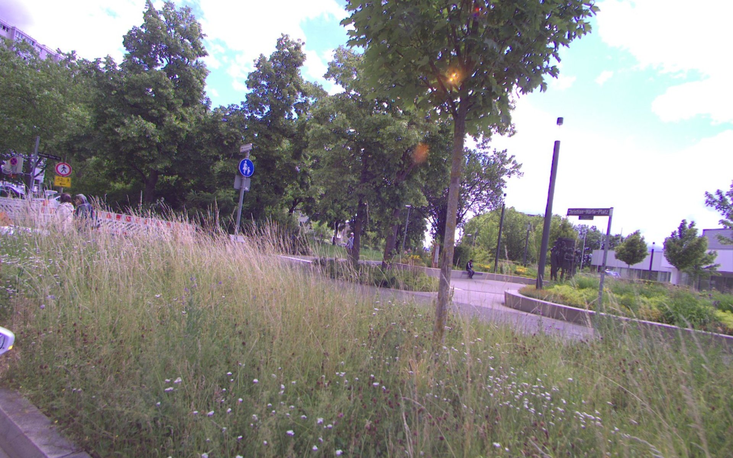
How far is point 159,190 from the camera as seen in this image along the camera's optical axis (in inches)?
1004

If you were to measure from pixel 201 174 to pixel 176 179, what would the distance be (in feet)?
20.9

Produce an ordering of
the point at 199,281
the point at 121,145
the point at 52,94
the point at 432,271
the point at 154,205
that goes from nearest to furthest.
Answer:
1. the point at 199,281
2. the point at 121,145
3. the point at 154,205
4. the point at 432,271
5. the point at 52,94

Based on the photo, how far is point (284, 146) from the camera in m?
24.2

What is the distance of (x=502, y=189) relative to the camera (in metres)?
27.0

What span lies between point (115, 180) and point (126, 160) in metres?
6.00

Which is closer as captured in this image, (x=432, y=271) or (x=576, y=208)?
(x=576, y=208)

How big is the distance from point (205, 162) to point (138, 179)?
7.20 metres

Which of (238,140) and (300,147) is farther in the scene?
(300,147)

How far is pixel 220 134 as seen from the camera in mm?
19269

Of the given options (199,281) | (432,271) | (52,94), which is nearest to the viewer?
(199,281)

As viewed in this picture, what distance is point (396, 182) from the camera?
47.5 feet

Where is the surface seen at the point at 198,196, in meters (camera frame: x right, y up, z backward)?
(-9.23, 2.23, -20.53)

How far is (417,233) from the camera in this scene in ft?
166

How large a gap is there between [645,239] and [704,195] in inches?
898

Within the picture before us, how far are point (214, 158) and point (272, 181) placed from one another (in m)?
3.59

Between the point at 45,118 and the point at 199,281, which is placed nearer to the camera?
the point at 199,281

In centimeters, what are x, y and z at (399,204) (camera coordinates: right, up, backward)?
(121, 127, -1431)

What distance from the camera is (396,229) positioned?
1450 cm

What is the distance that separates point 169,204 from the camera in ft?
67.4

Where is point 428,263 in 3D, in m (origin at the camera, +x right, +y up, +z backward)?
(3.85, -1.49, -24.09)

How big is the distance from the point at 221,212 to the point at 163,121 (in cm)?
535

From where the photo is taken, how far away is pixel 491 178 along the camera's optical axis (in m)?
26.9
